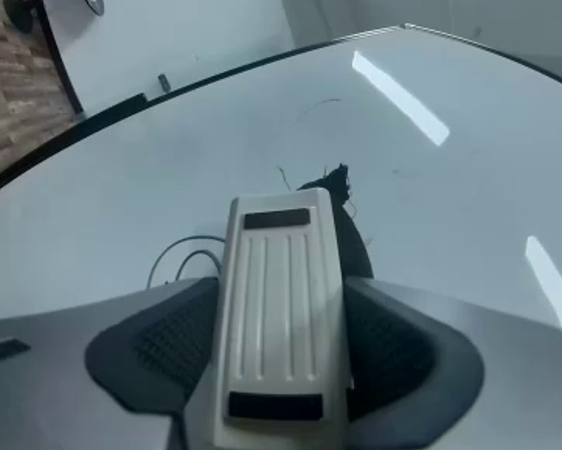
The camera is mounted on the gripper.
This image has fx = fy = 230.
Let me know the depth of the eraser at <277, 308>. (Unit: centimeters)
9.4 centimeters
Okay, the spot at <405, 225> versus the spot at <196, 69>: which one's closer to the camera?
The spot at <405, 225>
What's the depth of the spot at <224, 79> in this frame? (Unit: centimeters)
31.2 centimeters
Which is nearer in depth, the spot at <211, 309> or the spot at <252, 36>?
The spot at <211, 309>
What's the camera's distance to the spot at <250, 204>? (Unit: centimeters)
11.1 centimeters
I'd like the distance from the camera to the spot at <373, 318>. (Unit: centimeters)
7.8 centimeters
